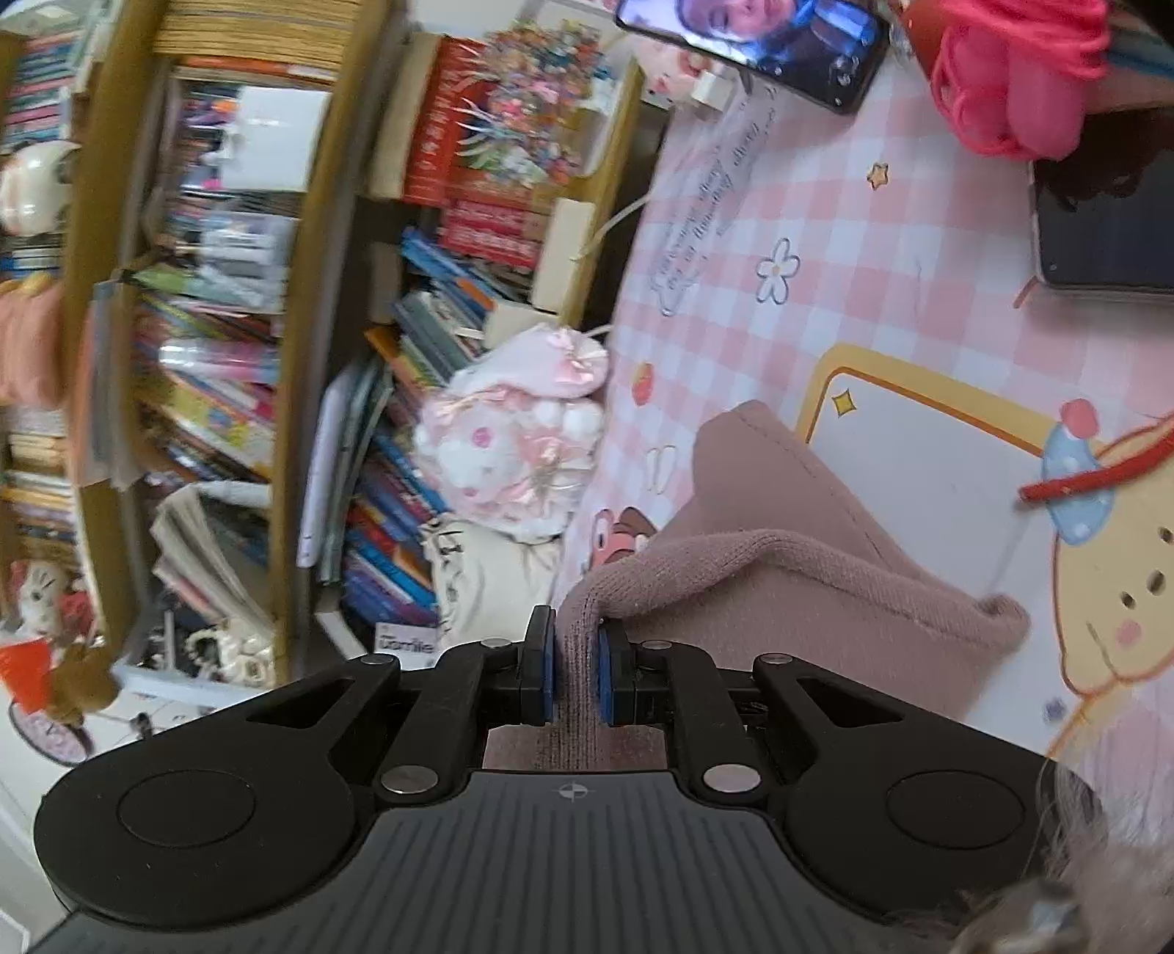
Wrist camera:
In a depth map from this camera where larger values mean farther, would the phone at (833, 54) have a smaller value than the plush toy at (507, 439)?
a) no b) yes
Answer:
b
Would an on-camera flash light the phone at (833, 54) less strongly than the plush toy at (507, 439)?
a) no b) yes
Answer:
a
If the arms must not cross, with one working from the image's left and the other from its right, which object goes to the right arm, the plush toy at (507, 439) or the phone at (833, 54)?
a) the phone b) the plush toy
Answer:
a
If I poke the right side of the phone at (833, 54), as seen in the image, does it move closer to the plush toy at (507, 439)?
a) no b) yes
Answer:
b
